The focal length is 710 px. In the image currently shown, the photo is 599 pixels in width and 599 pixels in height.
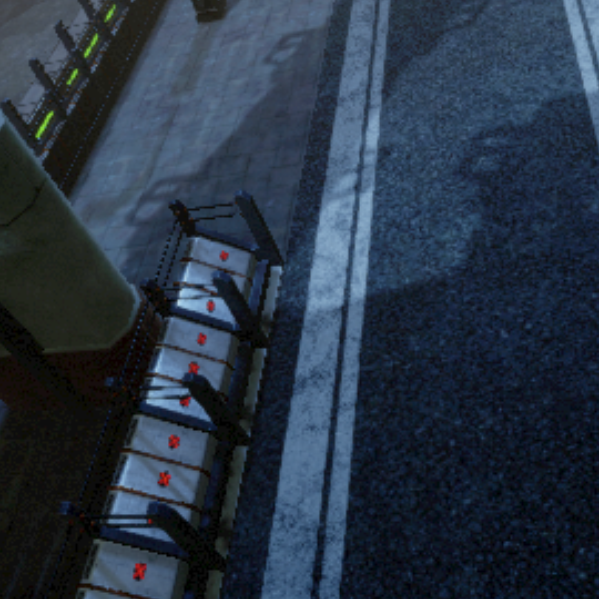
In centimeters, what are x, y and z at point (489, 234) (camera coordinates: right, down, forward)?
(221, -79, 821)

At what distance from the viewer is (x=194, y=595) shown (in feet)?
21.4

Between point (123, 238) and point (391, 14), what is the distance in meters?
6.02

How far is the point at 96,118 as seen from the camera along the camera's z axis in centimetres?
1222

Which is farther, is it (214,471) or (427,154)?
(427,154)

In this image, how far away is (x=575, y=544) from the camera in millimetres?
5982

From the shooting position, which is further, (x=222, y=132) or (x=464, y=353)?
(x=222, y=132)

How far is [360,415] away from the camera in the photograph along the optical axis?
730cm

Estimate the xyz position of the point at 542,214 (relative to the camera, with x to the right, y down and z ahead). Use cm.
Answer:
(282, -102, 815)

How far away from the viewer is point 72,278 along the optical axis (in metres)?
6.59

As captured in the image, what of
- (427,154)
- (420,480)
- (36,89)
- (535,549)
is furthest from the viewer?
(36,89)

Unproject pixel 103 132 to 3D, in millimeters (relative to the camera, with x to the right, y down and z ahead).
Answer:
(-3448, -2979, 12270)

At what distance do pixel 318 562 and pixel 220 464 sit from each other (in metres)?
1.36

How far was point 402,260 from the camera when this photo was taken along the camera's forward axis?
8369mm

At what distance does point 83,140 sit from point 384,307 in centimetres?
657

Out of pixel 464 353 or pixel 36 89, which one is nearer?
pixel 464 353

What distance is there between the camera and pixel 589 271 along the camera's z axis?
7489mm

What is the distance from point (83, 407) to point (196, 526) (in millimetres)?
2174

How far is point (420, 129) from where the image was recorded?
9728 mm

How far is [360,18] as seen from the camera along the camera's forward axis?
39.6 ft

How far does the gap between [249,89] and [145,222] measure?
3.13 meters

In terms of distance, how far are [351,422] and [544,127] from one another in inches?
185

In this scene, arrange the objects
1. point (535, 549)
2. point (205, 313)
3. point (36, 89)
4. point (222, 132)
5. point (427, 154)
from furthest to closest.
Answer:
point (36, 89) > point (222, 132) > point (427, 154) > point (205, 313) > point (535, 549)
